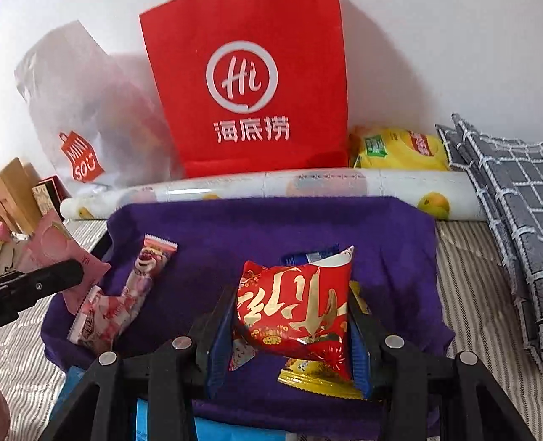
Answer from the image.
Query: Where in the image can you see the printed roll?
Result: (292, 188)
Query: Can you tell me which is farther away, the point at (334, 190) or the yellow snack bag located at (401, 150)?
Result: The yellow snack bag located at (401, 150).
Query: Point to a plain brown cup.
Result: Not found.
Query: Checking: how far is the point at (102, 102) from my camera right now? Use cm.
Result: 27.6 cm.
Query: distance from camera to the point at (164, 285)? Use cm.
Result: 23.8 cm.
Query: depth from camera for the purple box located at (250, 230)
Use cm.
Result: 27.8 cm.
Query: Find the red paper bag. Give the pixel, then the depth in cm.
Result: (250, 74), 25.0 cm
